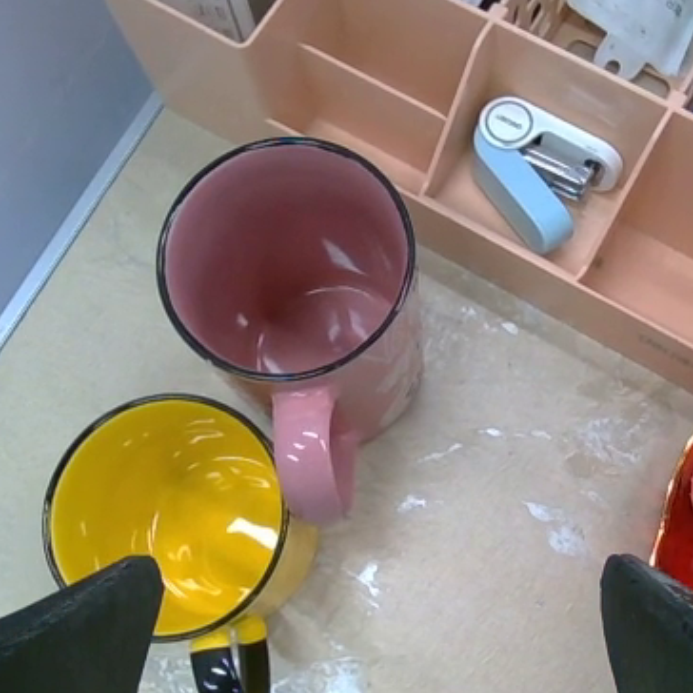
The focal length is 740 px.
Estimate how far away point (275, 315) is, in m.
0.348
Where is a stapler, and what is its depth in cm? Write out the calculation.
Pixel: (537, 160)
Endpoints: (479, 117), (574, 200)
Size in the image = √((574 - 479)² + (200 - 117)²) = 126 px
Actual size ≈ 5.5 cm
Distance from the camera = focal length × actual size / size in the image = 740 × 5.5 / 126 = 32.3 cm
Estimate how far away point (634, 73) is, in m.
0.377
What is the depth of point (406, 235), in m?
0.243
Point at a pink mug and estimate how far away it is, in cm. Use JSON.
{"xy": [284, 259], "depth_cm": 31.5}
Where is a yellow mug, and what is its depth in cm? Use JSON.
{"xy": [170, 480], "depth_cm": 33.1}
